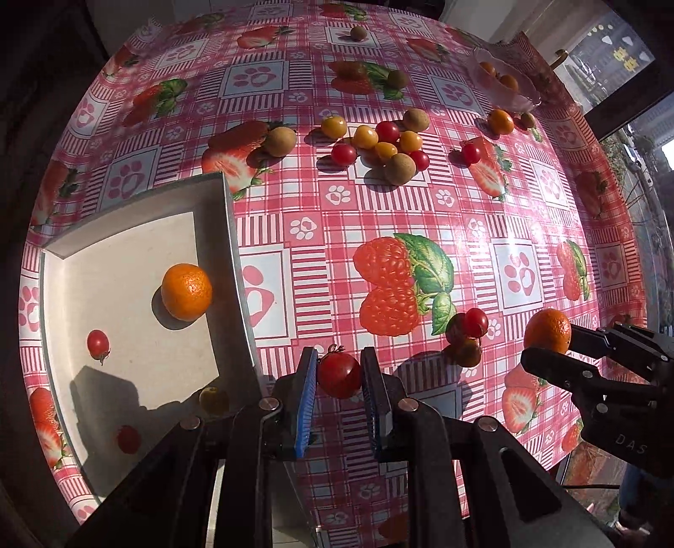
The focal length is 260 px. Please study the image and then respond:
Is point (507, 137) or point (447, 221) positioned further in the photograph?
point (507, 137)

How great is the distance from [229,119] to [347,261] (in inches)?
7.25

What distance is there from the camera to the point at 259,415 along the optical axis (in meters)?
0.072

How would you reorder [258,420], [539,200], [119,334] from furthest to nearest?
[539,200] → [119,334] → [258,420]

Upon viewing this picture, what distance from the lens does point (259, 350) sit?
0.176 m

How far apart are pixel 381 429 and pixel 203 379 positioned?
146mm

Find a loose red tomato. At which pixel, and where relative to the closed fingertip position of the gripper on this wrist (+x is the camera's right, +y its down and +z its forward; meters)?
[476, 322], offset (0.108, -0.007, 0.053)

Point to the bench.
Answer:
(484, 202)

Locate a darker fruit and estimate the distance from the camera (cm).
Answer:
(467, 352), 18.0 cm

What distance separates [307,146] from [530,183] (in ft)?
0.897

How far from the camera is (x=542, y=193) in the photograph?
24.5 centimetres

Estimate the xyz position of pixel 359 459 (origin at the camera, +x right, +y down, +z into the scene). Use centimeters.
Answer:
(1.6, 13.5, 17.2)

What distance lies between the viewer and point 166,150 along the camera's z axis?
0.186m

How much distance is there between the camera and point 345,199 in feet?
0.660

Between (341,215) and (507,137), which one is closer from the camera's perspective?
(341,215)

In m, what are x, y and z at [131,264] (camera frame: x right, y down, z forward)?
(-0.173, -0.019, 0.165)

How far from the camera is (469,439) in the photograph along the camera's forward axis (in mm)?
64

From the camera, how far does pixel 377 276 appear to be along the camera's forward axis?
195mm

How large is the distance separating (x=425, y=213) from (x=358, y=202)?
59 millimetres

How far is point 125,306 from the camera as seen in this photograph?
159 millimetres

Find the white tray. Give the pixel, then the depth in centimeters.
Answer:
[126,295], 16.0 centimeters
